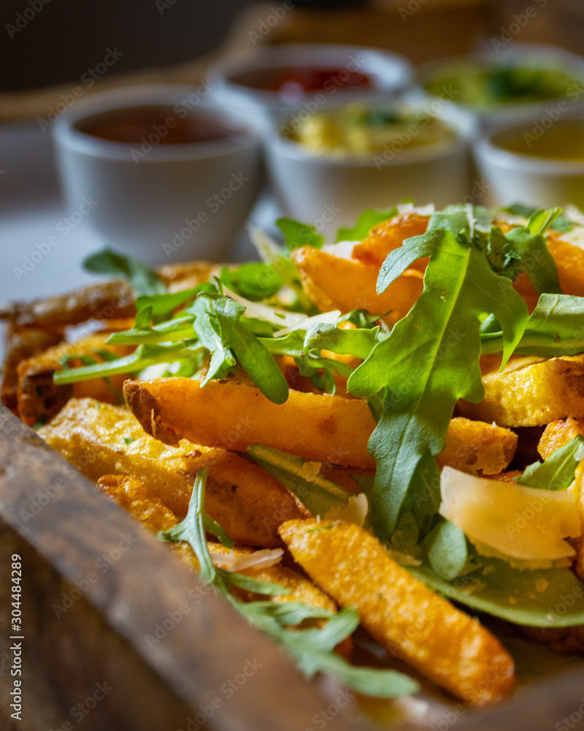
Checking: how far is the surface at (55,495) from my camera right now?
(A) 0.219 m
(B) 0.332 m
(A)
how far away is the shaved parmesan cheese @ (510,518) from the camera in this shot
(A) 0.115 m
(B) 0.228 m
(B)
I'd like the distance from the camera to the french fry @ (302,422).
(A) 0.240 m
(B) 0.115 m
(A)
How far apart, point to point, are the white ceramic bowl @ (369,175) and the french fry @ (302,422)?
(A) 0.176 m
(B) 0.114 m
(C) 0.073 m
(D) 0.273 m
(A)
depth of the sauce cup @ (160,172)
(A) 0.257 m
(B) 0.166 m
(C) 0.399 m
(C)
In this image, is the arugula leaf @ (432,362) over 0.1 m away from the camera?
(A) No
(B) Yes
(B)
